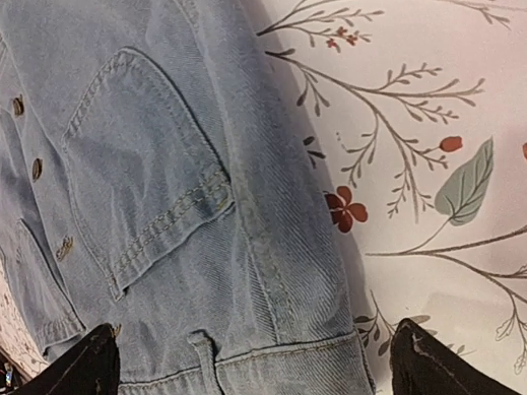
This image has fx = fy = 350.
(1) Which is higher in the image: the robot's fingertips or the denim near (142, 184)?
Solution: the denim near (142, 184)
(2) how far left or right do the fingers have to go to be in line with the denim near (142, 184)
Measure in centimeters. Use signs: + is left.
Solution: 5.9
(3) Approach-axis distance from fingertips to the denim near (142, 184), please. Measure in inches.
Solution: 3.9
